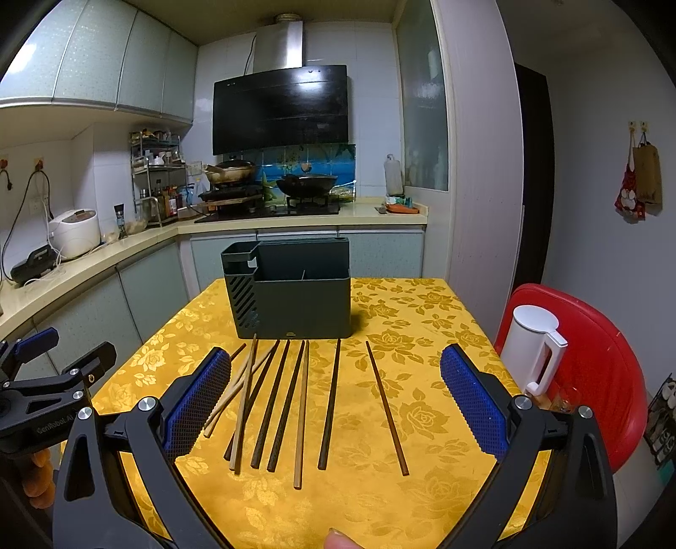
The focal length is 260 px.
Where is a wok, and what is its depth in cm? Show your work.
Position in the image: (308, 186)
Edge pixels: (277, 186), (333, 186)
Size in pixels = 333 - 277 = 56 px
Physical size ≈ 28.3 cm
Depth = focal length * physical size / size in pixels = 260 * 28.3 / 56 = 131.4 cm
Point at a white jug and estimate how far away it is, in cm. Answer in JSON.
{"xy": [533, 334], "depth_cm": 46.0}
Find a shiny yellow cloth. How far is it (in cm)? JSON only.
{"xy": [362, 496], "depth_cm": 18.5}
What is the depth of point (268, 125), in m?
1.314
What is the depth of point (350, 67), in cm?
127.0
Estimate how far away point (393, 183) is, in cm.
142.6
